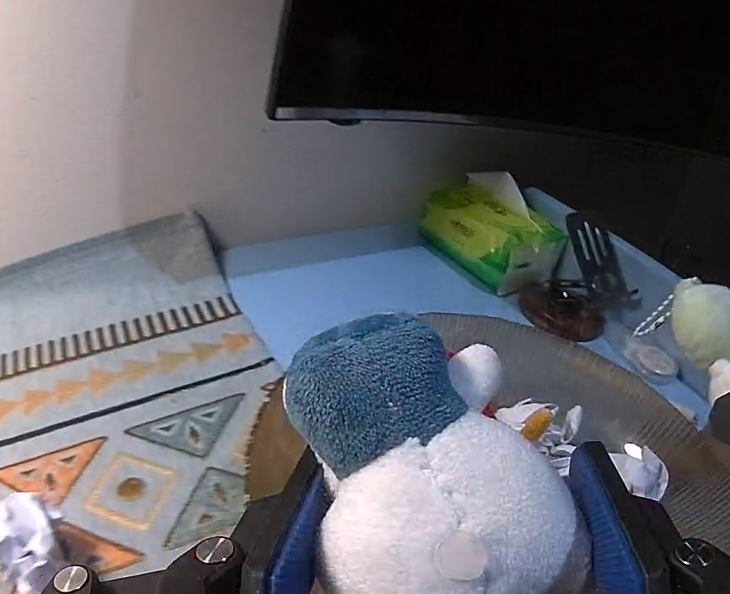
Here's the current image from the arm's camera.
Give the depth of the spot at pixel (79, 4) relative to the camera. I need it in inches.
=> Estimated at 11.5 in.
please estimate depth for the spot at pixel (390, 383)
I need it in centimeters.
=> About 9.9 cm from the camera.
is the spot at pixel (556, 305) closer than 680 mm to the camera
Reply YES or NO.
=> YES
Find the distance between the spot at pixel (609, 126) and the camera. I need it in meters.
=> Close to 0.538 m.
